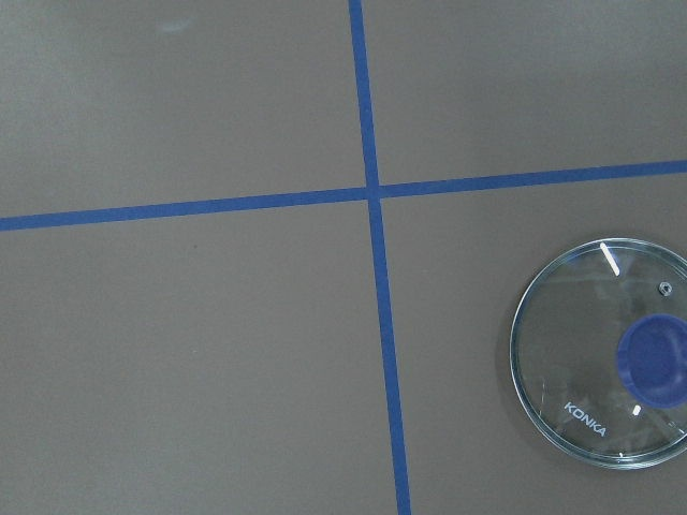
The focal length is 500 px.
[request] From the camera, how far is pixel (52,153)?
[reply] About 39.1 cm
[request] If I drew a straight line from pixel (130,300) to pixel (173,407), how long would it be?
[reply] About 8.9 cm
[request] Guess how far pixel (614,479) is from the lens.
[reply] About 38.9 cm
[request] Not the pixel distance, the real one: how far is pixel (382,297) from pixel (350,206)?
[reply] About 7.6 cm
